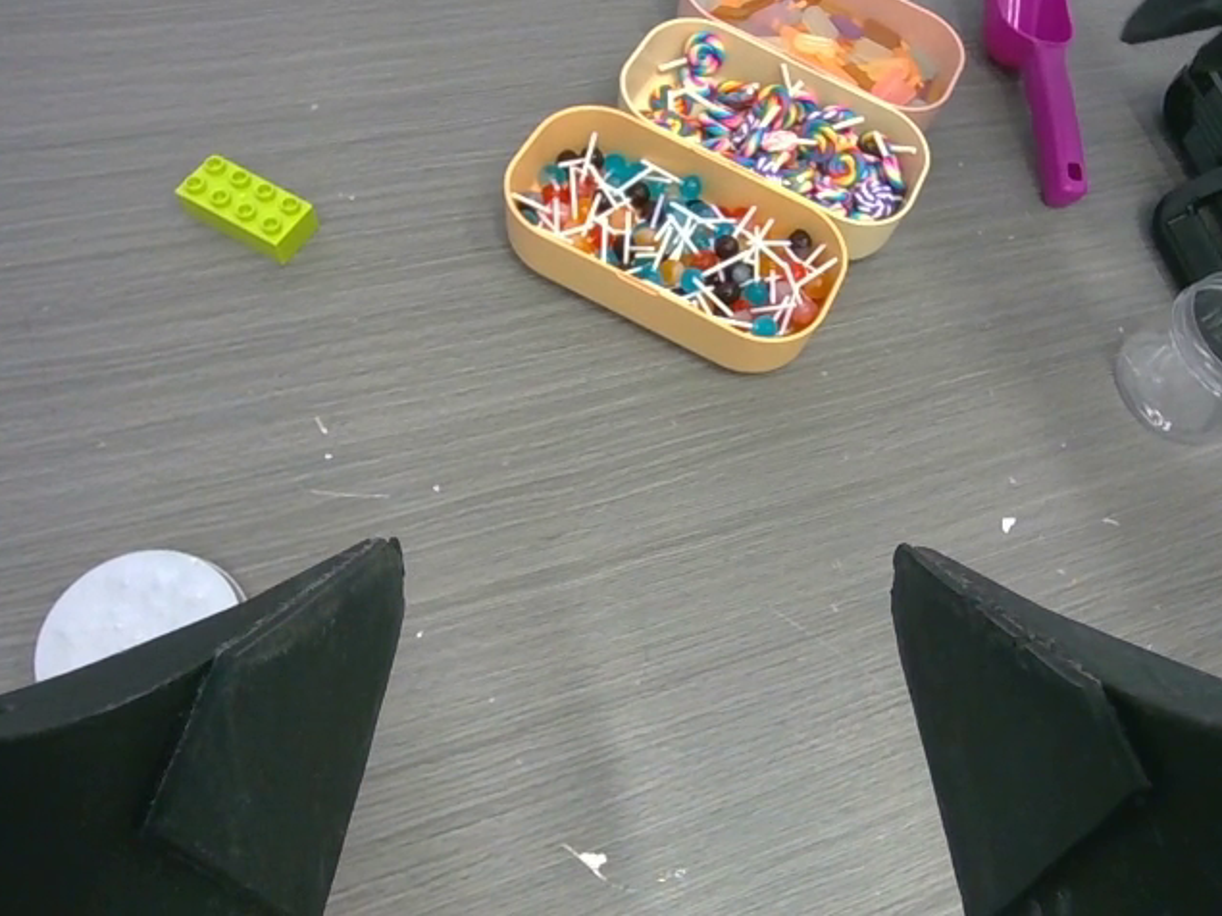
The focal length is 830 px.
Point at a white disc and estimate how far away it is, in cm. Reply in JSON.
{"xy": [152, 589], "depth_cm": 36.8}
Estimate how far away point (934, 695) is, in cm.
12.8
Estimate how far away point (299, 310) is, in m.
0.444
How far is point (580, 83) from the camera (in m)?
0.540
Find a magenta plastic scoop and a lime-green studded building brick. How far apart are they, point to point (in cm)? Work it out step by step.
Magenta plastic scoop: pixel (1036, 45), depth ~ 56.7 cm
Lime-green studded building brick: pixel (243, 204), depth ~ 44.0 cm
Offset across the image ~ 50.4 cm
Depth offset = 56.7 - 44.0 = 12.7 cm
Distance = sqrt(offset across the image**2 + depth offset**2) = sqrt(50.4**2 + 12.7**2) = 52.0 cm
